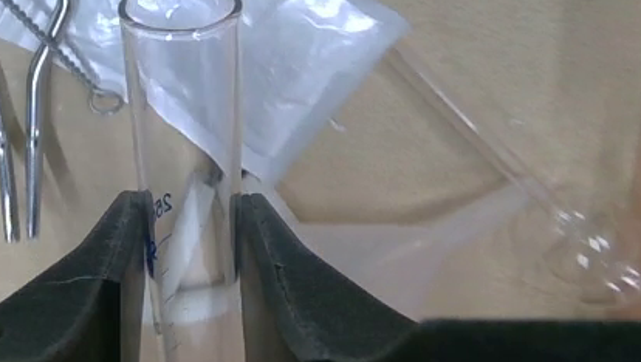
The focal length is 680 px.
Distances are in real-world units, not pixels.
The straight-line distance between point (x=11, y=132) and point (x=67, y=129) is 0.016 metres.
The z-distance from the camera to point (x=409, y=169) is 0.222 metres.
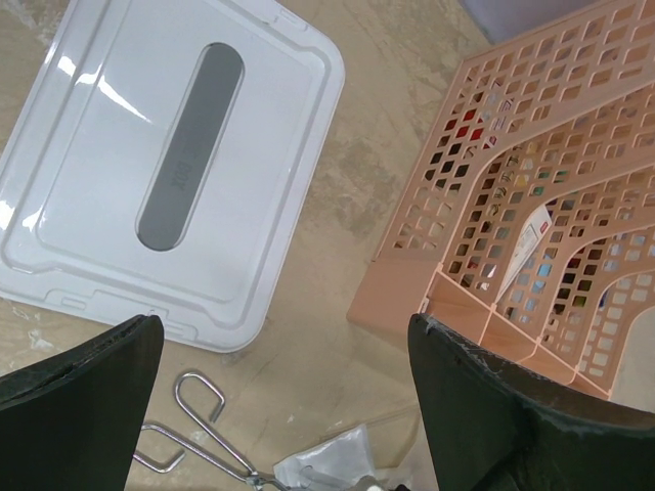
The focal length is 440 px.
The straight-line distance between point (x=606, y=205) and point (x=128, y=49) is 0.474 metres.
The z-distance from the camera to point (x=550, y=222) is 0.493 metres.
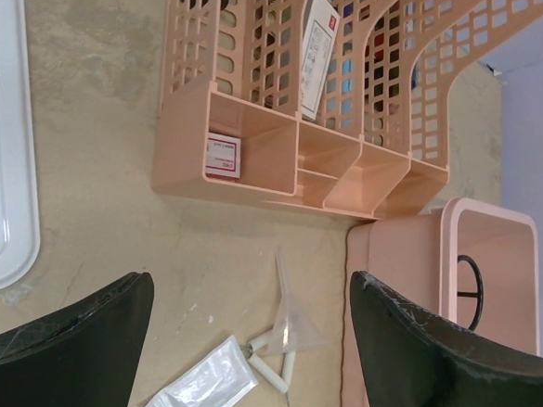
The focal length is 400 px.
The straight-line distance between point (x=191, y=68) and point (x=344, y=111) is 0.163 metres.
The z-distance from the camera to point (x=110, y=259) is 0.307 metres.
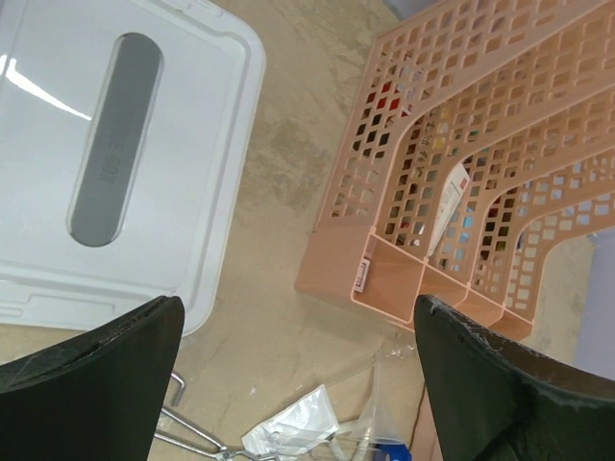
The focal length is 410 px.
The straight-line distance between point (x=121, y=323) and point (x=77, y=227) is 0.224 metres.
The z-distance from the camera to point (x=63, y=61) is 0.300 metres.
